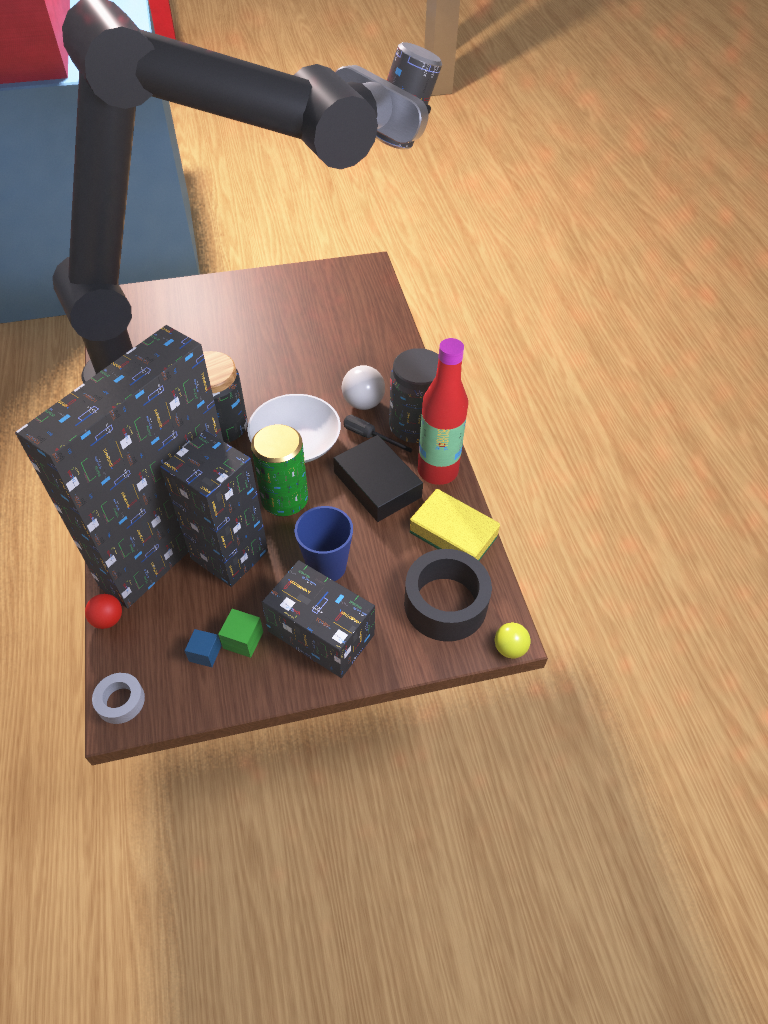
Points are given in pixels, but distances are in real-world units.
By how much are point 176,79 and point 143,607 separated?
621mm

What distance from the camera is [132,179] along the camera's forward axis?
197.7cm

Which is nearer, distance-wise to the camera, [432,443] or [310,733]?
[432,443]

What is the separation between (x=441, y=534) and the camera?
3.290 feet

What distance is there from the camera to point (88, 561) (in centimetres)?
92.4

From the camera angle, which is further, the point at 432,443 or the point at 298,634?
the point at 432,443

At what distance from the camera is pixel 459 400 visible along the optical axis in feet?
3.21

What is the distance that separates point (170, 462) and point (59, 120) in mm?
1412

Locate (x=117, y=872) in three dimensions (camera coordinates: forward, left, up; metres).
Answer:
(1.346, 0.470, -0.636)

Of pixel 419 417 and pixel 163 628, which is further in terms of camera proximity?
pixel 419 417

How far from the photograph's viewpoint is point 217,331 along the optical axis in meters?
1.29

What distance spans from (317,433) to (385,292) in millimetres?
360

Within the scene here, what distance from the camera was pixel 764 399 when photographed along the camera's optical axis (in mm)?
2083

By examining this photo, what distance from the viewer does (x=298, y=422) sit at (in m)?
1.16

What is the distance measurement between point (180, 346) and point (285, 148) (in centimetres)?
233.5

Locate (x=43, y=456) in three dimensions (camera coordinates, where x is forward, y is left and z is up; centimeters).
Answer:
(74.4, 33.2, 5.4)

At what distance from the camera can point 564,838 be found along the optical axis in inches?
54.80
